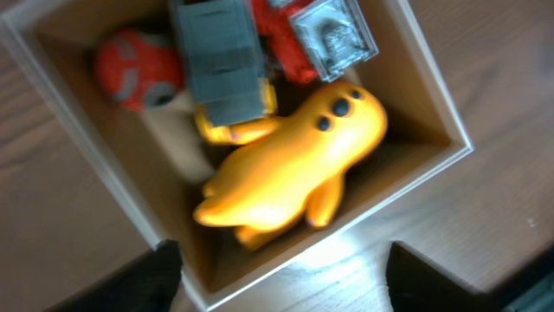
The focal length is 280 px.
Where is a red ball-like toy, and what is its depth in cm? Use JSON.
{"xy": [134, 71], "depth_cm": 17.8}
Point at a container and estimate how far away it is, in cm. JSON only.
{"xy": [437, 102], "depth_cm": 16.3}
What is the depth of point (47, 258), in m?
0.25
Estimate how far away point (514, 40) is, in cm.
26.7
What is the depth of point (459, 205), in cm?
28.3
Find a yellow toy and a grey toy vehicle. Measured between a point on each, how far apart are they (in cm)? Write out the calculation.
Yellow toy: at (294, 160), depth: about 17.6 cm
Grey toy vehicle: at (220, 60), depth: about 17.5 cm
Difference across the image: about 7.8 cm
Depth difference = 17.6 - 17.5 = 0.1 cm
Total distance = sqrt(difference across the image^2 + depth difference^2) = sqrt(7.8^2 + 0.1^2) = 7.8 cm
